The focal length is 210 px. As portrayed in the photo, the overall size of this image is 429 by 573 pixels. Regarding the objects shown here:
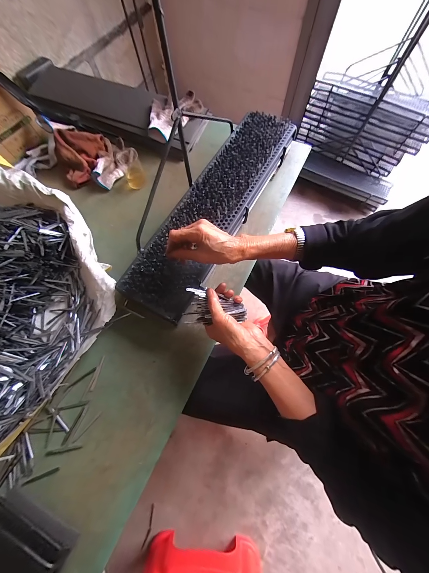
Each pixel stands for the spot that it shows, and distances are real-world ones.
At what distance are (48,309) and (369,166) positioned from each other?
162.9 centimetres

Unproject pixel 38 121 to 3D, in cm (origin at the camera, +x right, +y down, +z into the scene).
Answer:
(-49.3, -46.1, 59.2)

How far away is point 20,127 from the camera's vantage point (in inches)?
23.30

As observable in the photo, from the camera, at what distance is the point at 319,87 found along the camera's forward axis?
1099 millimetres

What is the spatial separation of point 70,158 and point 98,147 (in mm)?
82

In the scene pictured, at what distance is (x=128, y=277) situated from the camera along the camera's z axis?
424mm

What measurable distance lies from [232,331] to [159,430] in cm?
24.7

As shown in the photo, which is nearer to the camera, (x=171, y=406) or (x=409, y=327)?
(x=409, y=327)

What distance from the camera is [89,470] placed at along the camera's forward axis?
1.219ft

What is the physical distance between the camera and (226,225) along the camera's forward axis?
462 mm

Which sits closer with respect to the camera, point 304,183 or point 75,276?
point 75,276

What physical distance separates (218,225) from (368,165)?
4.148ft

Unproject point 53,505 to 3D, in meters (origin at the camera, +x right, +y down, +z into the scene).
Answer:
(-0.271, 0.366, 0.355)

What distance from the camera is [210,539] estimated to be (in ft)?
2.535

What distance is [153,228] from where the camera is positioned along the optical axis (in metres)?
0.564

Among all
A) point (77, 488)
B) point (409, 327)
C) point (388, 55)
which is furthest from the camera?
point (388, 55)

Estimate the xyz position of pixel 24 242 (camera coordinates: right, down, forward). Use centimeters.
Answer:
(-43.3, -10.0, 48.3)

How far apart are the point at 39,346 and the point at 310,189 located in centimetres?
142.9

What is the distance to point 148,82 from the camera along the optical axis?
114.7cm

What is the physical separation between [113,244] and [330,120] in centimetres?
136.2

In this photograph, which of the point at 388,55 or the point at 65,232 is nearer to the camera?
the point at 65,232

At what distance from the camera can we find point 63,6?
0.777 m

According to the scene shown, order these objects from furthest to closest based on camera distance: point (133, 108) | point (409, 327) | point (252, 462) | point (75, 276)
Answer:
point (252, 462)
point (133, 108)
point (75, 276)
point (409, 327)
